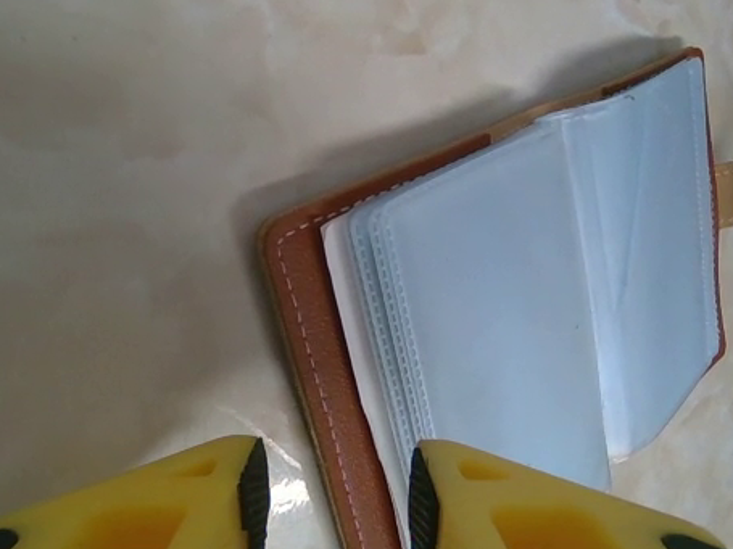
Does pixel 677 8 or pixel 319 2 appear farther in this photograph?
pixel 677 8

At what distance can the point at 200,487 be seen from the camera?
0.243 ft

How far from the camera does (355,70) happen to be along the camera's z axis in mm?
115

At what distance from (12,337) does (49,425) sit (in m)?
0.014

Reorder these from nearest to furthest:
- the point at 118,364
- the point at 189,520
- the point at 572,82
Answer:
the point at 189,520 → the point at 118,364 → the point at 572,82

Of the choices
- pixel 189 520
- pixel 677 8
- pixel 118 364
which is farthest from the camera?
pixel 677 8

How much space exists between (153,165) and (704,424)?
0.712 ft

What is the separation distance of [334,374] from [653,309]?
4.05 inches

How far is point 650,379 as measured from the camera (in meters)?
0.177

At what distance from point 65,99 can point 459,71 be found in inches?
3.17

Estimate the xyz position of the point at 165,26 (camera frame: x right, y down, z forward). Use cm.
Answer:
(-3.0, -3.7, 9.2)

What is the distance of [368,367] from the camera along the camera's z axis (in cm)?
11.5

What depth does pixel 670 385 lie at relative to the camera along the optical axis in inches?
7.33

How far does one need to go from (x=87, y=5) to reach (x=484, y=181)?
7.5 cm

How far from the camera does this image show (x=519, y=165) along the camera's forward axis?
0.130 m

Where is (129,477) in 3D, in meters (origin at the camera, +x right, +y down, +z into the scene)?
(-0.029, 0.025, 0.076)

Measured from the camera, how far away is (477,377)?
128 millimetres

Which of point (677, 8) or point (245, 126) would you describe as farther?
point (677, 8)

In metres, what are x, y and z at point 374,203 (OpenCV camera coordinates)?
(0.001, -0.012, 0.108)

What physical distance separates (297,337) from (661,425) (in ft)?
0.410

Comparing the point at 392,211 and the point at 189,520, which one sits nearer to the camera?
the point at 189,520

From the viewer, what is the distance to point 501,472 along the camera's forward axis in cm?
8.1

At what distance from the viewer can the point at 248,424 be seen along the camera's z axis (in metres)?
0.110
